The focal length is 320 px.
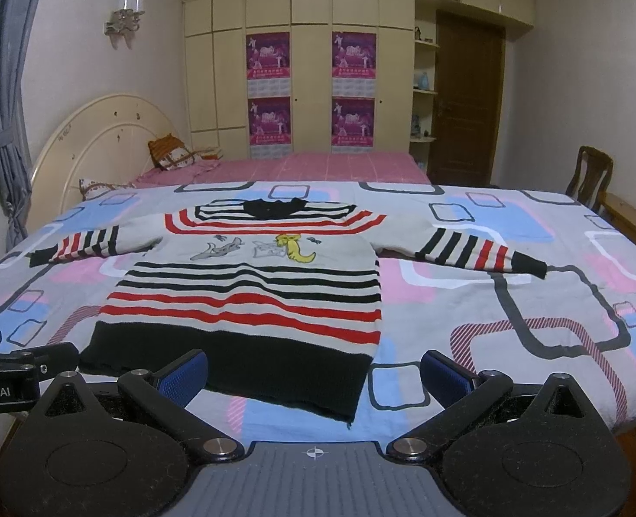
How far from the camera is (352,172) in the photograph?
1.850 metres

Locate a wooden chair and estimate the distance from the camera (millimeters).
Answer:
(588,179), 1739 millimeters

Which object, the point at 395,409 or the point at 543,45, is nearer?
the point at 395,409

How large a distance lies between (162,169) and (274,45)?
141.8cm

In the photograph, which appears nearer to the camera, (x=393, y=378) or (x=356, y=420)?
(x=356, y=420)

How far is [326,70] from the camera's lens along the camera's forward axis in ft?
8.007

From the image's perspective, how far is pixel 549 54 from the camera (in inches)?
75.93

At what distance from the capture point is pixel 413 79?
269.9 centimetres

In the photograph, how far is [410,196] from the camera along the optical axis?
0.834 metres

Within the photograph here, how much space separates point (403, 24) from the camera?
2.189m

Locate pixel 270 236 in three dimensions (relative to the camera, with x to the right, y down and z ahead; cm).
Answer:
(-9.0, -4.1, 61.0)

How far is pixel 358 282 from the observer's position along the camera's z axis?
47.2 centimetres

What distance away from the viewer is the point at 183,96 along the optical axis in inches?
95.69

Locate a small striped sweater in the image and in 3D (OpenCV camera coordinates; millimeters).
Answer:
(255, 287), at (-87, 40, 443)

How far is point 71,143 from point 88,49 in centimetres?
58.9

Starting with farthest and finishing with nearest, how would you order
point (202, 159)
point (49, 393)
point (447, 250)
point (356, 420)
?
point (202, 159) > point (447, 250) > point (356, 420) > point (49, 393)

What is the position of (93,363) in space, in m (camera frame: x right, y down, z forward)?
(-0.277, 0.125, 0.314)

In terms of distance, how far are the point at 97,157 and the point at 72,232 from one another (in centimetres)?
106.0

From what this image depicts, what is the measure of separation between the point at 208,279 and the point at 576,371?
54.3cm
